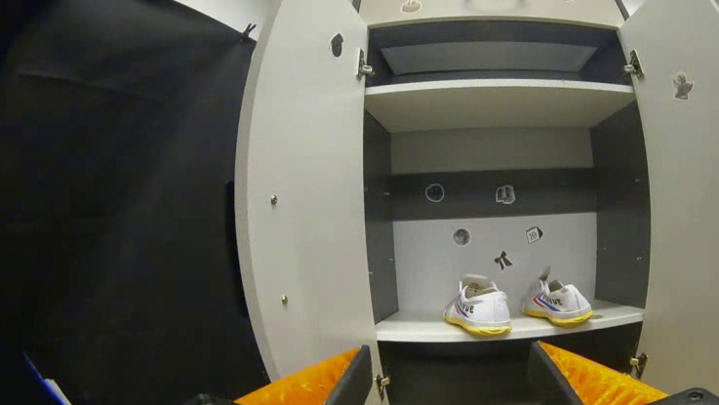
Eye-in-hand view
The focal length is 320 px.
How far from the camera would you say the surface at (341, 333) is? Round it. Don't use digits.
thirty-eight centimetres

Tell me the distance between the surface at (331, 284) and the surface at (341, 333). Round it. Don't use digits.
eight centimetres

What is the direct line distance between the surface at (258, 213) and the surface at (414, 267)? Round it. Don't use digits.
fifty-four centimetres

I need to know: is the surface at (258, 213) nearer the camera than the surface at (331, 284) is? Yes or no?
yes

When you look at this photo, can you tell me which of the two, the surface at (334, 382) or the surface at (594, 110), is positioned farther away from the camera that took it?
the surface at (594, 110)

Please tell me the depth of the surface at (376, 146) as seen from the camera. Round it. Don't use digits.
sixty-three centimetres

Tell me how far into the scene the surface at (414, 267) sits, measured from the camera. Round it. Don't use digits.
seventy-two centimetres

